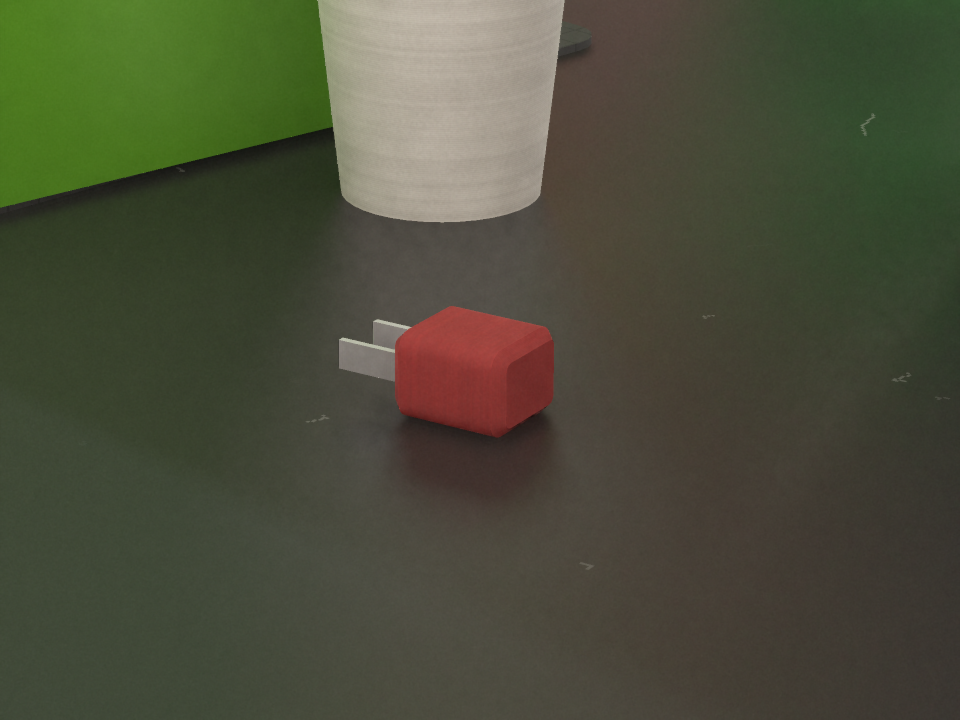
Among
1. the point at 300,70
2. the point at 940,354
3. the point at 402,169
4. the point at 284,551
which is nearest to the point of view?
the point at 284,551

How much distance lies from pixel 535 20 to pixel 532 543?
19.4cm

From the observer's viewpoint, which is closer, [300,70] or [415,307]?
[415,307]

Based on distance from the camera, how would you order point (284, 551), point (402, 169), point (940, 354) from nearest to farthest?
point (284, 551) → point (940, 354) → point (402, 169)

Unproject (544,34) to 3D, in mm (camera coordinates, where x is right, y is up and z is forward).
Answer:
(15, 76, 825)

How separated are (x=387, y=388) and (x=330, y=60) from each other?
12.5 cm

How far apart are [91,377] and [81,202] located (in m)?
0.114

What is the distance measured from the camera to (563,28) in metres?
0.979

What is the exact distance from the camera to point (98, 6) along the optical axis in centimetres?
83.6

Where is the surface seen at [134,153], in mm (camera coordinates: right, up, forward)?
(-84, 50, 855)

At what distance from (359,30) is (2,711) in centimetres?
26.4

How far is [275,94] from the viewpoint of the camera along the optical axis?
879mm

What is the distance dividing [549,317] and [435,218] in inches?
2.68

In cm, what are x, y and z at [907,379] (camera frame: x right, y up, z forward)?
(9.0, -0.4, 74.0)

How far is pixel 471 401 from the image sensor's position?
70.6 centimetres

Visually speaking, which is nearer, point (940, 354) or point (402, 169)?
point (940, 354)

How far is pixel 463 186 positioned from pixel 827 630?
229 millimetres

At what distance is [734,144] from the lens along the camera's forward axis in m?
0.889

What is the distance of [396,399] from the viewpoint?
0.718 m

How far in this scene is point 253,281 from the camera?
79.4cm

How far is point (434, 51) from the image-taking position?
81.2 cm

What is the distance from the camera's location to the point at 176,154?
0.864m
